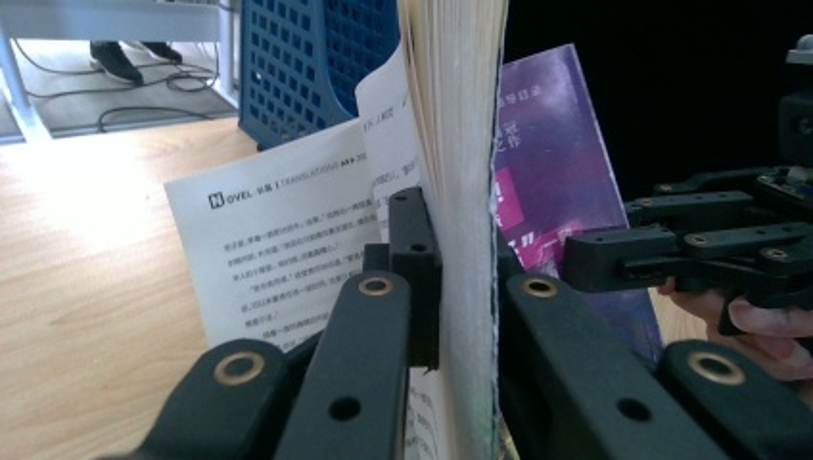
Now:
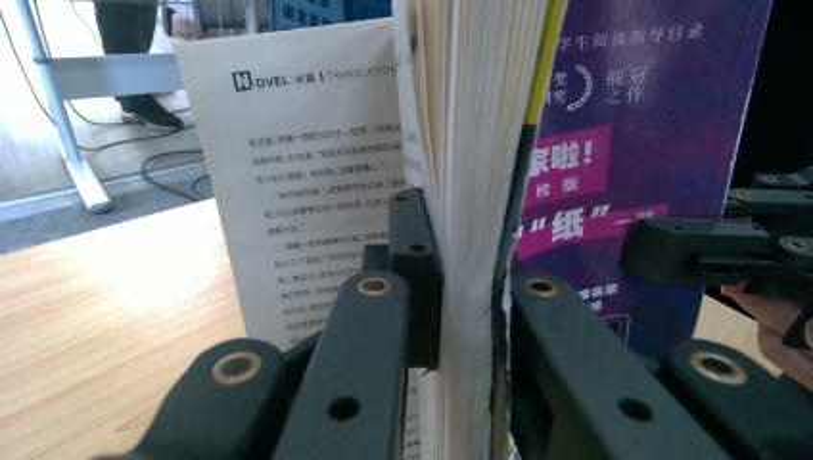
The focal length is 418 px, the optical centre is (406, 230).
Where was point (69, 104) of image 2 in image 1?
[16, 44]
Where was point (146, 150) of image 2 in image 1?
[103, 103]
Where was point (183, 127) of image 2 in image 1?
[143, 83]
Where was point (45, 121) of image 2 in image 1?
out of view
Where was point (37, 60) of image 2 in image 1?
out of view
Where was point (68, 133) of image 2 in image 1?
[14, 75]
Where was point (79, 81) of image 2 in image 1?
[28, 18]
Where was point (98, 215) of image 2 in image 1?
hidden
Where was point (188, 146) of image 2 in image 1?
[149, 103]
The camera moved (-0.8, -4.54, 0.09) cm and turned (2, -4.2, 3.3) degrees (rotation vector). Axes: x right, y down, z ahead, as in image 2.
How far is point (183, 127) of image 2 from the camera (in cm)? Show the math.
Match in image 1: (143, 83)
Lens distortion: small
Without the rotation = (143, 83) rotated by (-2, 4.2, -3.3) degrees = (179, 119)
Parallax in y = 119 - 127 = -8 px, too small to triangulate
Depth ≈ 190.5 cm
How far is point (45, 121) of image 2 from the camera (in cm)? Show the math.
Match in image 1: out of view, so can't triangulate
Depth ≈ 174.6 cm
